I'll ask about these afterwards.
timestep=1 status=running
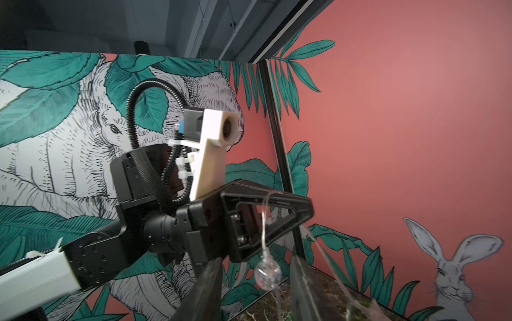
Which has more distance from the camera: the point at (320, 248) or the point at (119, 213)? point at (320, 248)
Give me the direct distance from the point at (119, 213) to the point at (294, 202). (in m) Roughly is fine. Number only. 0.20
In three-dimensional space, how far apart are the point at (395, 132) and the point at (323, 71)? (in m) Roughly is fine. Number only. 0.30
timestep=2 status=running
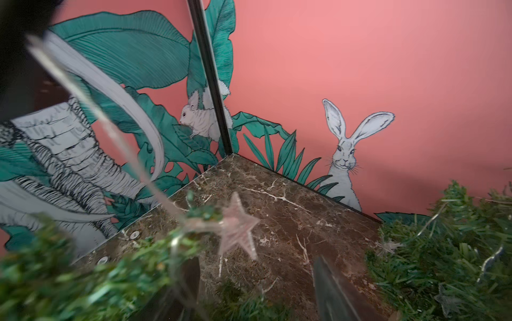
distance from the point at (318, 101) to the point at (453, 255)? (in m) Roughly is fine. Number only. 0.40
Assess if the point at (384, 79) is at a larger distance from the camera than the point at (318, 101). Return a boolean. False
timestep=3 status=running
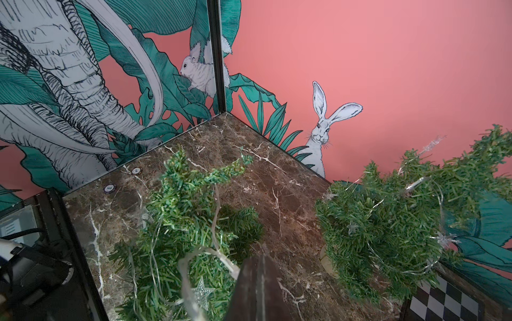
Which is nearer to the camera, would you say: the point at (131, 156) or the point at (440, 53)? point at (440, 53)
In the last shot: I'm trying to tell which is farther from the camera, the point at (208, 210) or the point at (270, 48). point at (270, 48)
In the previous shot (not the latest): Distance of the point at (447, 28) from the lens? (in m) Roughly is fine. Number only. 0.30
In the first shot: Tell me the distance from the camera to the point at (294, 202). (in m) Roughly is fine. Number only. 0.16
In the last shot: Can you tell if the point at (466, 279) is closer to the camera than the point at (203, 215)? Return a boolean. False
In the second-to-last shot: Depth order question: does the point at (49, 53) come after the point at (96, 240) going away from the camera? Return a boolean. False
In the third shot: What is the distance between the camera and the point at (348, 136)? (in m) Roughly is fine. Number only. 0.58
